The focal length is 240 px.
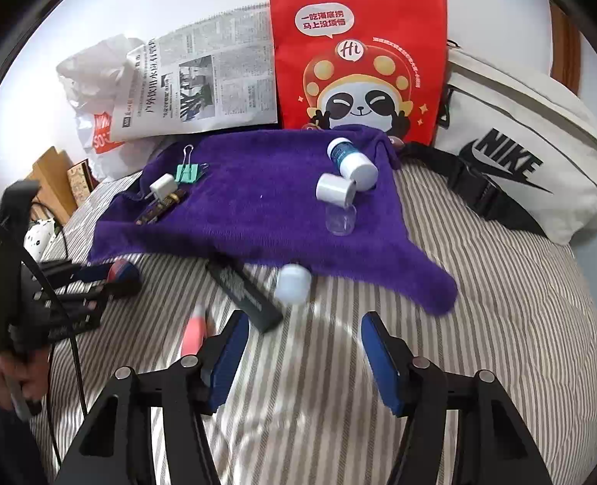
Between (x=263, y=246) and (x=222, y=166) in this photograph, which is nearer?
(x=263, y=246)

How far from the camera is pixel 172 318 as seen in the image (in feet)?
0.543

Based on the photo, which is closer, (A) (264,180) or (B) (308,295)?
(B) (308,295)

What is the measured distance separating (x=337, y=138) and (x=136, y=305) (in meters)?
0.289

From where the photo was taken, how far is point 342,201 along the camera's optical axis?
21.5cm

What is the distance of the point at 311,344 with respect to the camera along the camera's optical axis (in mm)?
147

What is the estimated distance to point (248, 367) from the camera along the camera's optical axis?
138 mm

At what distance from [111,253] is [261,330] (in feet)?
0.714

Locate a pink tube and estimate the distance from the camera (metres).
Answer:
(194, 334), 0.145 metres

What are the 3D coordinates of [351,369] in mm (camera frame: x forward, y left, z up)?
(132, -33, -81)

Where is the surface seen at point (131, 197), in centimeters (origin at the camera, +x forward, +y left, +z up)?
(25.3, 22.2, 6.3)

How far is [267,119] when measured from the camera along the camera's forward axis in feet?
1.019

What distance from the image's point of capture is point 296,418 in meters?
0.113

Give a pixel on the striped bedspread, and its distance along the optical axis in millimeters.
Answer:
(493, 301), 147 millimeters

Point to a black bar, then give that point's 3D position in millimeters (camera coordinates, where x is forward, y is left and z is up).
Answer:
(244, 295), at (165, 39, -38)

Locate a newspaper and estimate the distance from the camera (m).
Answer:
(200,82), 0.275 m

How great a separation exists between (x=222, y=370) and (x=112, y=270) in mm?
191

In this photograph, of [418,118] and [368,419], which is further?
[418,118]

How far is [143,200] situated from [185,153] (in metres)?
0.088

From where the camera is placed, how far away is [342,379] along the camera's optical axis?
0.129m

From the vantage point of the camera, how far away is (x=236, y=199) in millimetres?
256

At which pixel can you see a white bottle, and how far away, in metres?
[293, 284], 0.158 metres

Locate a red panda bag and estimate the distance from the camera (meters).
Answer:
(358, 63), 0.233 meters
